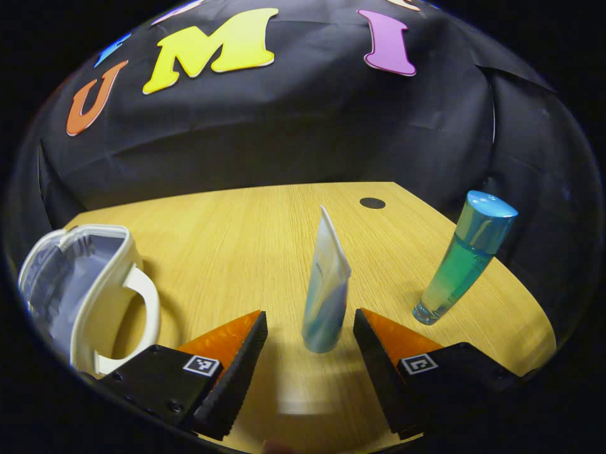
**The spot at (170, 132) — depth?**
~36.7 cm

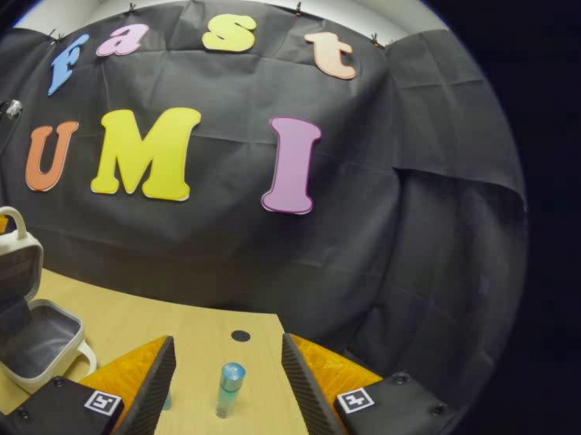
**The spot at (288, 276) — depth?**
~73.0 cm

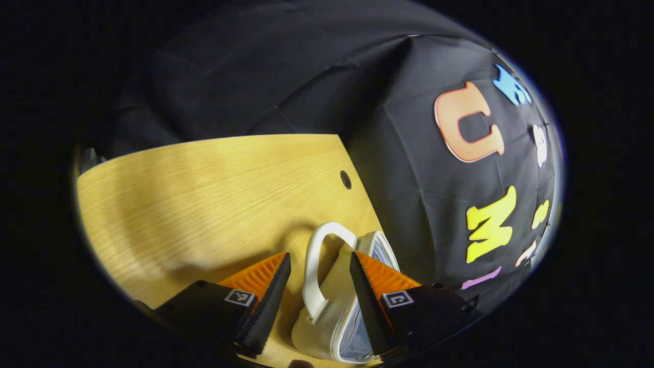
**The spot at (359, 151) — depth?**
~51.9 cm

